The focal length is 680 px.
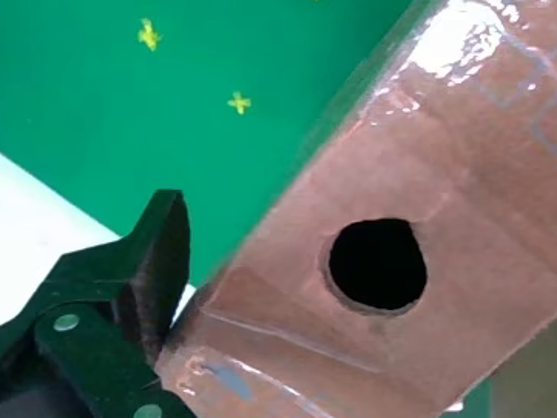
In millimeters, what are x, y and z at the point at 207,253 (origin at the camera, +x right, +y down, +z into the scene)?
(-43, 28, 433)

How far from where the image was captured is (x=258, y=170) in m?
0.40

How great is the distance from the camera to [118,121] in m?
0.41

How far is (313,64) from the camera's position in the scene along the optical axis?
0.35 metres

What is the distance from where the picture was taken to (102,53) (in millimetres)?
393

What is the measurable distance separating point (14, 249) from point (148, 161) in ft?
0.45

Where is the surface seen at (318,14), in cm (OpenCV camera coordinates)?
(2.1, -10.1, 34.3)

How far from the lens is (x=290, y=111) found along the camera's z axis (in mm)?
372

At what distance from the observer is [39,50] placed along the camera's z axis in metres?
0.41

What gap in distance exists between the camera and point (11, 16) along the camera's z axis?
40.2cm

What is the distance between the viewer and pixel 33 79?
1.367 feet

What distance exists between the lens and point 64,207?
45.7 centimetres

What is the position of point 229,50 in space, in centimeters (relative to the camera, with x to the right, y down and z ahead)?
(-2.6, -8.7, 36.8)
